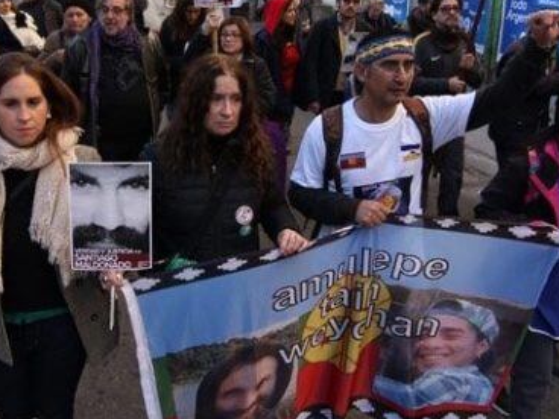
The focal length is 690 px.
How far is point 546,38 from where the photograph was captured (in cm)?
241

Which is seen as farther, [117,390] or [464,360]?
[117,390]

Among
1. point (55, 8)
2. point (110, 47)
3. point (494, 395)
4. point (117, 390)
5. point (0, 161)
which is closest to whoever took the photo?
point (0, 161)

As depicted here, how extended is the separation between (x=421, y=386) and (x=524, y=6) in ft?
25.9

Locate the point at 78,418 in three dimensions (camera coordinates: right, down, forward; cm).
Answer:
(-94, 98, 342)

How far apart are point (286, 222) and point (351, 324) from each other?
0.47m

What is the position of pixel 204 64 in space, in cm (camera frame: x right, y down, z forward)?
(-26, -51, 241)

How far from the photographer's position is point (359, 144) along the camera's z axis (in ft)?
8.53

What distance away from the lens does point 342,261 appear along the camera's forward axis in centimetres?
248

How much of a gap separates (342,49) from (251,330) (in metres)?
4.01

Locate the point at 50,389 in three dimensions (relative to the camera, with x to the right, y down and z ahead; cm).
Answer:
(-79, 62, 253)

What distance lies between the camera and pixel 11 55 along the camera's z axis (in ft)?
7.61

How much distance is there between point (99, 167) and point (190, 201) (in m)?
0.44

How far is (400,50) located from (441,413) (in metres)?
1.41

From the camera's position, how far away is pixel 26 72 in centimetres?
230

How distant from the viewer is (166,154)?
2417 millimetres

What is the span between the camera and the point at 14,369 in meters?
2.50

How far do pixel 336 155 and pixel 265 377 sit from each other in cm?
85

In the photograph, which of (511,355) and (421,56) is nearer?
(511,355)

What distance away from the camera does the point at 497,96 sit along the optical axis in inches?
101

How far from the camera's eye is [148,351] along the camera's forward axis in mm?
2228

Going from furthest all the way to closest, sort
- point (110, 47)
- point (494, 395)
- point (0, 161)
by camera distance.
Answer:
point (110, 47), point (494, 395), point (0, 161)
